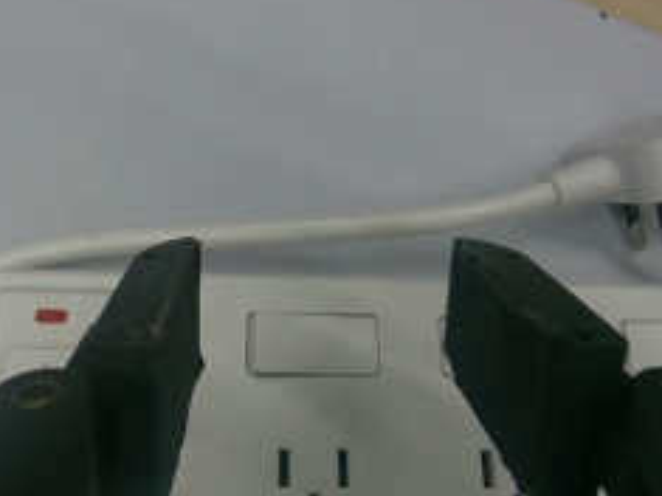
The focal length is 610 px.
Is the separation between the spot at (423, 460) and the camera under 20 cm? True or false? true
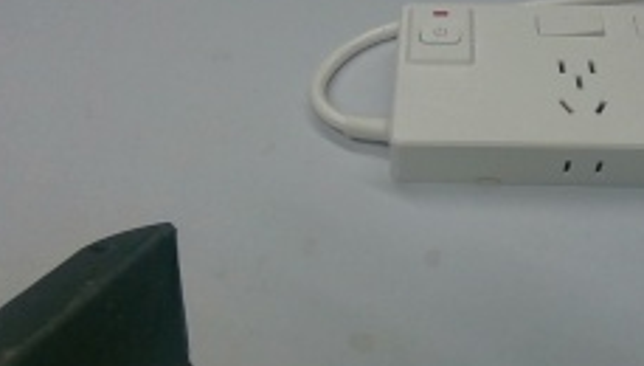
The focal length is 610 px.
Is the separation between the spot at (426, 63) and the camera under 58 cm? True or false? true
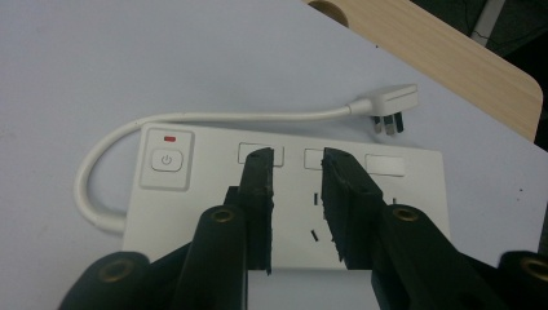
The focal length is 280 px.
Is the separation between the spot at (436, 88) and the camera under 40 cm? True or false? true
